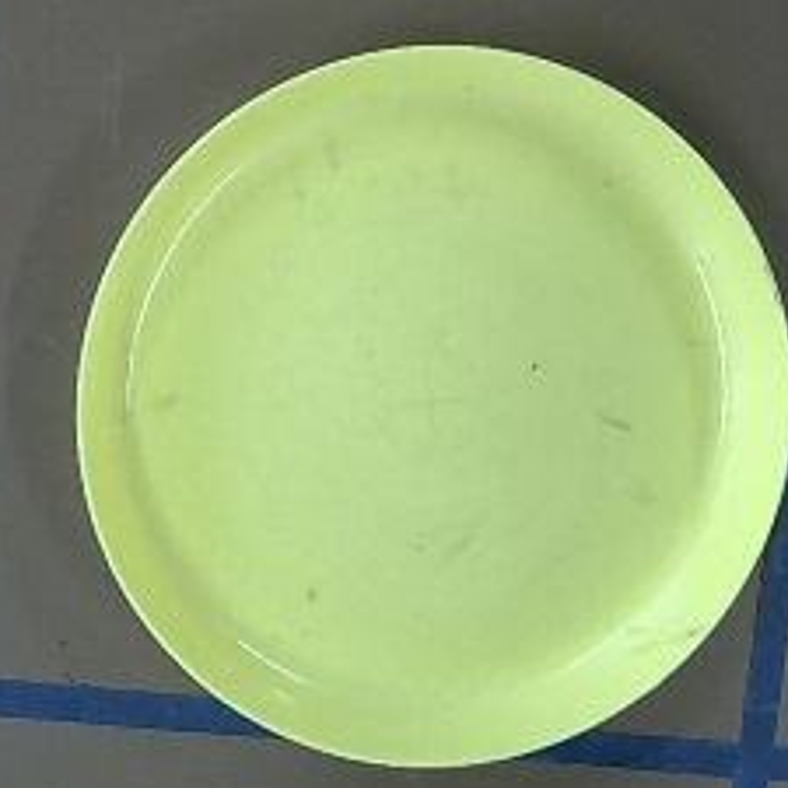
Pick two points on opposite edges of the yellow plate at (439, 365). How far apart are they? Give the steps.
Actual size: about 18.7 cm
Opposite edges: (434, 47), (434, 765)
Apparent size = 765 - 47 = 718 px
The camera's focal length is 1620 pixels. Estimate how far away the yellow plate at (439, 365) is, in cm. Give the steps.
Distance from the camera = focal length * actual size / apparent size = 1620 * 18.7 / 718 = 42.2 cm
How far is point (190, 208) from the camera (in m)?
0.411
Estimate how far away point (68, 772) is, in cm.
43.0
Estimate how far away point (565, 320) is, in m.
0.428
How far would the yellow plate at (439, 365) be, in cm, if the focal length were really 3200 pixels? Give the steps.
Distance from the camera = focal length * actual size / apparent size = 3200 * 18.7 / 718 = 83.3 cm
